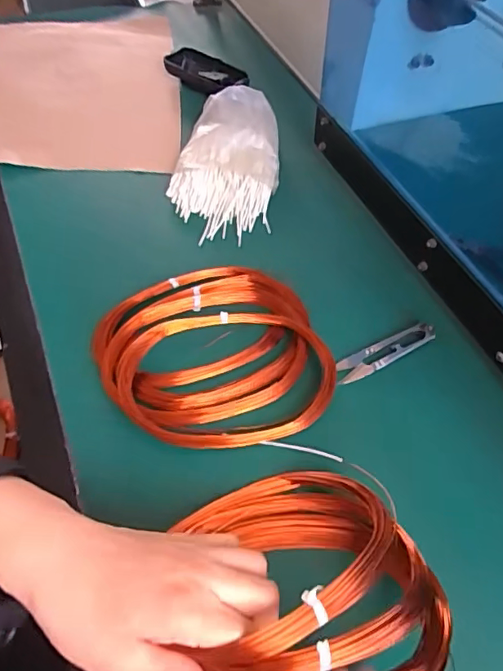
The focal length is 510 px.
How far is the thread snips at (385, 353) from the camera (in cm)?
43.7
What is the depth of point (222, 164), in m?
0.522
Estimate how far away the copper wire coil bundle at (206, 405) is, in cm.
41.1
